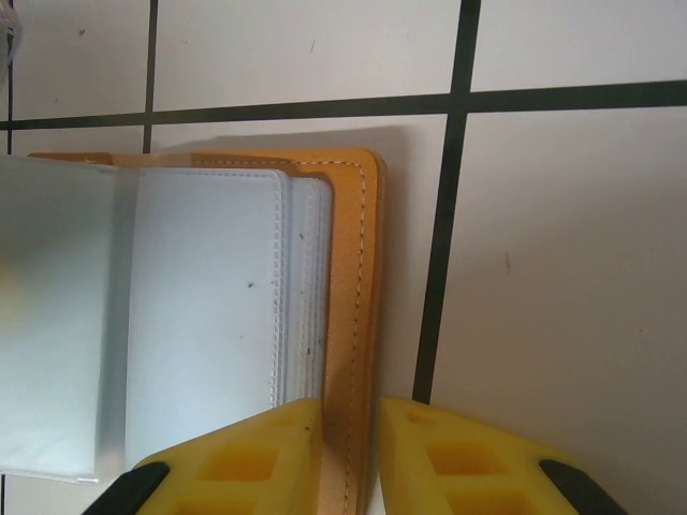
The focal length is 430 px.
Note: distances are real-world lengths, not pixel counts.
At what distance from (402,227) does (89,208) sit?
8.8 cm

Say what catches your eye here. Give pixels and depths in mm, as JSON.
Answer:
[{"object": "holder", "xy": [354, 322], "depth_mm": 90}]

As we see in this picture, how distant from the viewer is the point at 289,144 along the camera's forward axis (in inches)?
4.14

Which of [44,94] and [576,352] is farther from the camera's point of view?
[44,94]

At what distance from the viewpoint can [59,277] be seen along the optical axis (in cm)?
12.1

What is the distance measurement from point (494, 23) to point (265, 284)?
0.071 m

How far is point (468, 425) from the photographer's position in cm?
7.5

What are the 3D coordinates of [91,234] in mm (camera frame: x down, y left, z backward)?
(-8, 71, -118)

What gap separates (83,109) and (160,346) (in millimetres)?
99

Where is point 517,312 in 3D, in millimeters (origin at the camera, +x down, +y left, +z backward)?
(9, -33, -79)

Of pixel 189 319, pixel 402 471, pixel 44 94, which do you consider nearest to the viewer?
pixel 402 471

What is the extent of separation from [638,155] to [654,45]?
0.017m

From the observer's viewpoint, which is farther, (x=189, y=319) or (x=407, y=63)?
(x=189, y=319)

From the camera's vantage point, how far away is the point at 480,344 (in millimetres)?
83

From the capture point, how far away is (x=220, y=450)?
7.0 cm

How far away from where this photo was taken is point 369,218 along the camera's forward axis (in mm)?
87

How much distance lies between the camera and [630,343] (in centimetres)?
7.0

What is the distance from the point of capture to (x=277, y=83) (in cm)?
10.6
